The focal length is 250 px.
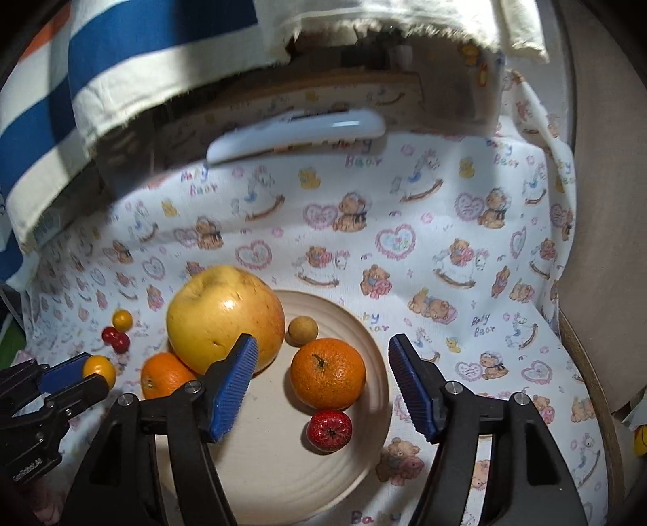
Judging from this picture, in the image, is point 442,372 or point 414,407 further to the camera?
point 442,372

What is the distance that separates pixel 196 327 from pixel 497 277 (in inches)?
9.88

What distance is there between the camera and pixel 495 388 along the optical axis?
0.501ft

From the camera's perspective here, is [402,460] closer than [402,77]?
Yes

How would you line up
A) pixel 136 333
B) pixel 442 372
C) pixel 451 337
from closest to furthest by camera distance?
pixel 442 372 → pixel 451 337 → pixel 136 333

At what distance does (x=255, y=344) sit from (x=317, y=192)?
125 mm

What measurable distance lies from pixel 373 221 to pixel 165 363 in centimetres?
20.0

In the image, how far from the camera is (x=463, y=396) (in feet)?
0.215

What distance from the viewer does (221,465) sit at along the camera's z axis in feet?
0.399

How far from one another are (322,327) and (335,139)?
0.144 m

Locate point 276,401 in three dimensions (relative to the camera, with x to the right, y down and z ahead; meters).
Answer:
(-0.034, 0.093, 0.161)

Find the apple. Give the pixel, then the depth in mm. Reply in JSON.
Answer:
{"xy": [226, 317], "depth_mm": 143}

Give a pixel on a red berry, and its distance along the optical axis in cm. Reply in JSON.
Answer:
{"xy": [329, 430], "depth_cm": 12.3}

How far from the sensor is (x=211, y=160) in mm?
169

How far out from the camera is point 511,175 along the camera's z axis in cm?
16.1

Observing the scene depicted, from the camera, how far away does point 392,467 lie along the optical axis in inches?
4.53

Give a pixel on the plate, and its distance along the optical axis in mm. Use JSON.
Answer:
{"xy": [376, 364], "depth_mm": 159}

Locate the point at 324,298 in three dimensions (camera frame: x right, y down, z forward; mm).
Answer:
(0, 22, 207)

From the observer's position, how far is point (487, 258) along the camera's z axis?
190 mm

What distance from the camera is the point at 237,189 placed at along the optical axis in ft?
0.604
